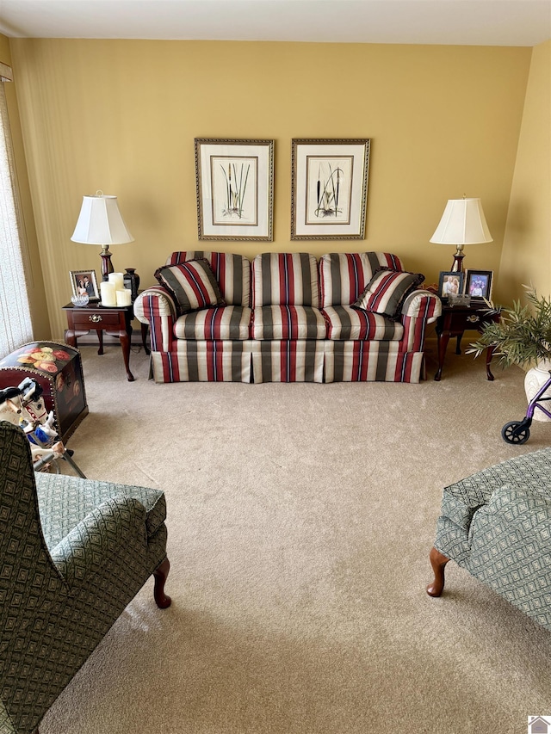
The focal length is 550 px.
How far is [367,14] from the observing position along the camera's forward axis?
3580 millimetres

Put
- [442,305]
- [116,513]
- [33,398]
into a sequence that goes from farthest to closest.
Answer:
[442,305] > [33,398] > [116,513]

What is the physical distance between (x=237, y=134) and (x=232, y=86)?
35 cm

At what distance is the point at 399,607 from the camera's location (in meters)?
2.07

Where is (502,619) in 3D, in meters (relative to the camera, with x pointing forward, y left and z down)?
(2.02, -0.83, 0.93)

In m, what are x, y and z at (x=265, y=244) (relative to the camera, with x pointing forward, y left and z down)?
(4.74, 0.09, -1.06)

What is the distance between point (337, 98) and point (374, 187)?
757 mm

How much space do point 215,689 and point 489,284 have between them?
12.2 ft

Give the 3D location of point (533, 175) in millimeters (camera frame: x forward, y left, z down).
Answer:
(4348, -2045, -1516)

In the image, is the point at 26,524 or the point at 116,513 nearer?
the point at 26,524

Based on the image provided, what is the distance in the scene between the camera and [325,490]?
110 inches

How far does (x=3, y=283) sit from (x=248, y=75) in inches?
96.9

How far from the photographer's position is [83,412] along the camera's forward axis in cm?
352

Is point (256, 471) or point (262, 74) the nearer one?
point (256, 471)

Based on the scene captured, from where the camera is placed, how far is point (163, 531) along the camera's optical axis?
6.37 ft

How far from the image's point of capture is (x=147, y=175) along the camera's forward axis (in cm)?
454

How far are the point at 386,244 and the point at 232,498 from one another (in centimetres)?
294

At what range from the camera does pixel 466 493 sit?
1.94 metres

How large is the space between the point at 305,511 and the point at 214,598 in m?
0.67

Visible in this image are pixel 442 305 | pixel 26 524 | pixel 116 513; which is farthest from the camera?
pixel 442 305

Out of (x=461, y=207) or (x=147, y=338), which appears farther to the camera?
(x=147, y=338)

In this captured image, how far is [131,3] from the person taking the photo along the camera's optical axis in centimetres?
340

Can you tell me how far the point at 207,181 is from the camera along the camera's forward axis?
4.54m
